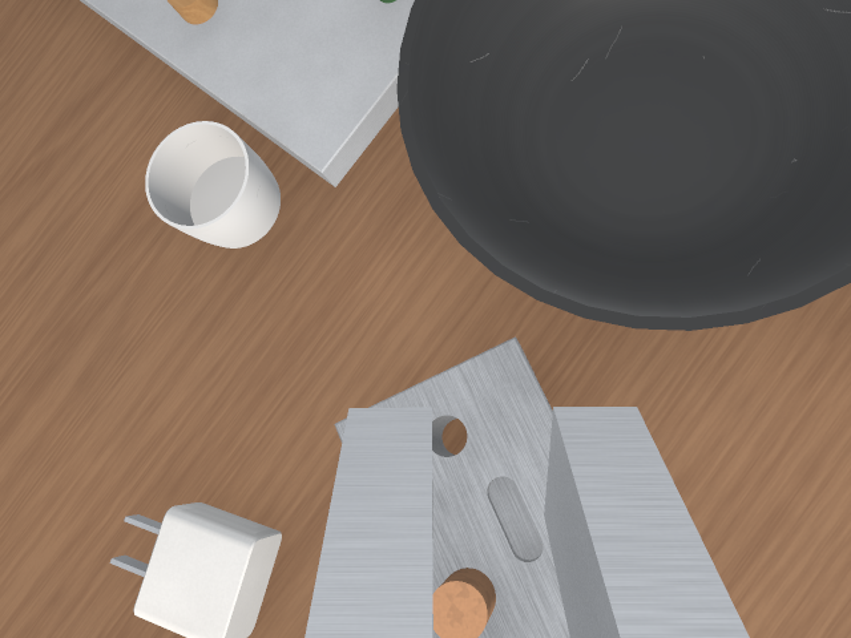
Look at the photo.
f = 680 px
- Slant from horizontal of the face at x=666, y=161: 0 degrees
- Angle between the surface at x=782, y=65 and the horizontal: 37 degrees
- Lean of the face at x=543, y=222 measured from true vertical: 50 degrees
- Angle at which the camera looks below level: 74 degrees
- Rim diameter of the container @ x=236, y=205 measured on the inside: 3.2 cm
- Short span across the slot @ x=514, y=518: 0.8 cm
